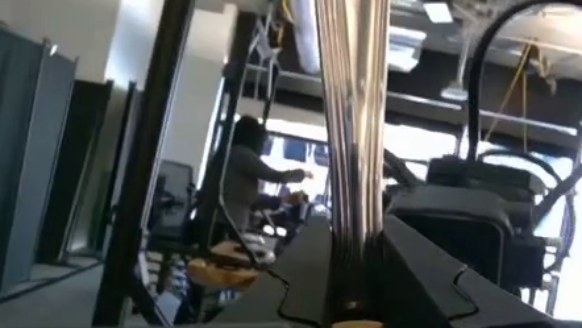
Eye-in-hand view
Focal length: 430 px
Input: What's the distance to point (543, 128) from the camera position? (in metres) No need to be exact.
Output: Approx. 4.4 m
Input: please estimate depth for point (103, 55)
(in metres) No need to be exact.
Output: Approx. 3.8 m
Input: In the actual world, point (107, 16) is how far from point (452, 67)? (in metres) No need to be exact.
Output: Approx. 3.5 m
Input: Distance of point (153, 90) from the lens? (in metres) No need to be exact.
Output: Approx. 0.6 m
